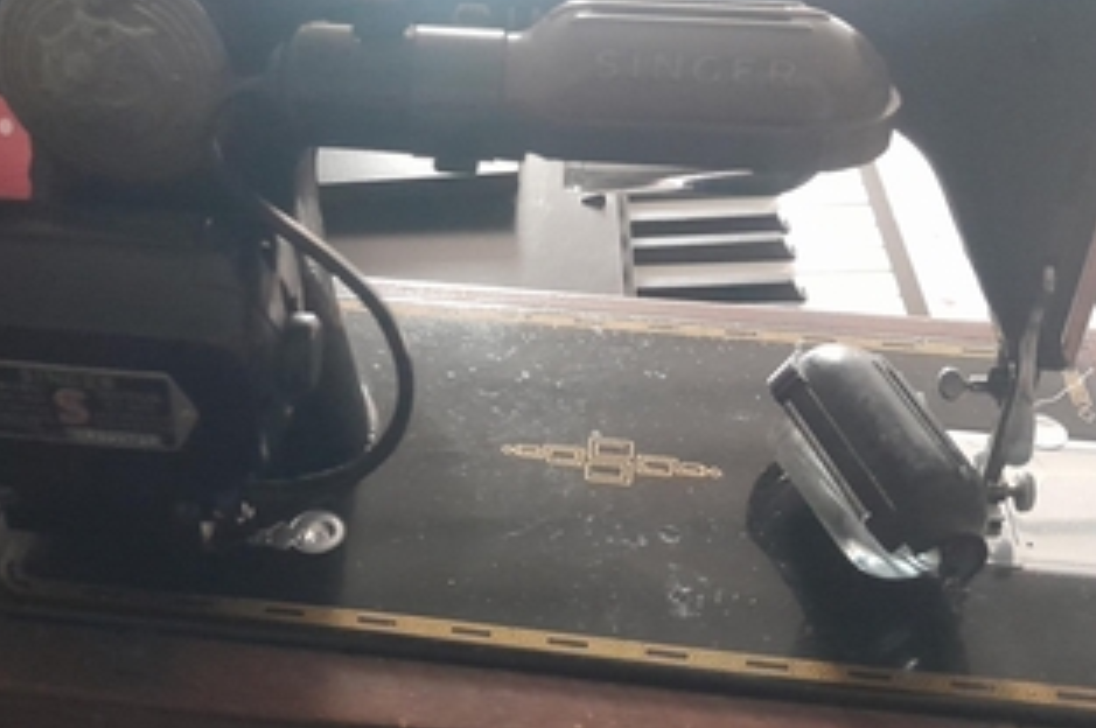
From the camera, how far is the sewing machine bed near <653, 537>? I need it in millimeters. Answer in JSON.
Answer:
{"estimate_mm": 598}
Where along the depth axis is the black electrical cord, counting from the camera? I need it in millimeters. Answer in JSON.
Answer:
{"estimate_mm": 552}
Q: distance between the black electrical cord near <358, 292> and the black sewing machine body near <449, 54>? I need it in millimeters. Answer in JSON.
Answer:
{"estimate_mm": 78}
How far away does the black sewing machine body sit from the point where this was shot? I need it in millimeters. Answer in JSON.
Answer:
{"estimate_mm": 519}
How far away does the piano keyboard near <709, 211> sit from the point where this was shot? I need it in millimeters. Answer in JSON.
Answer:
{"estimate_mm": 806}
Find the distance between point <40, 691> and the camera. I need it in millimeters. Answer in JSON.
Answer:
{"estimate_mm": 570}
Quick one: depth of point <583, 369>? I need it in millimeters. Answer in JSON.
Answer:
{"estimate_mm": 668}
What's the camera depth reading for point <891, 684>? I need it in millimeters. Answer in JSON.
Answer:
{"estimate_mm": 554}
